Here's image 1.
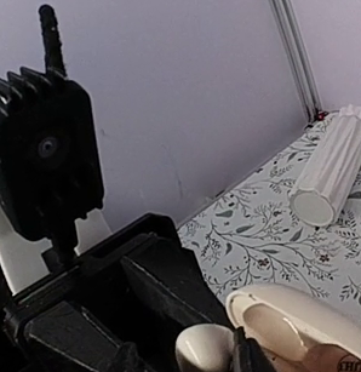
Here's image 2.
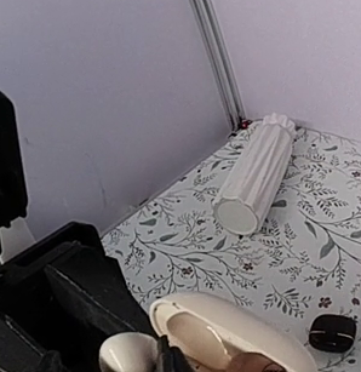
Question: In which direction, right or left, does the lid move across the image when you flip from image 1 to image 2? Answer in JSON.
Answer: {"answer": "left"}

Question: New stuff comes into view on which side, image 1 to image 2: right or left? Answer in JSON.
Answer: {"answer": "right"}

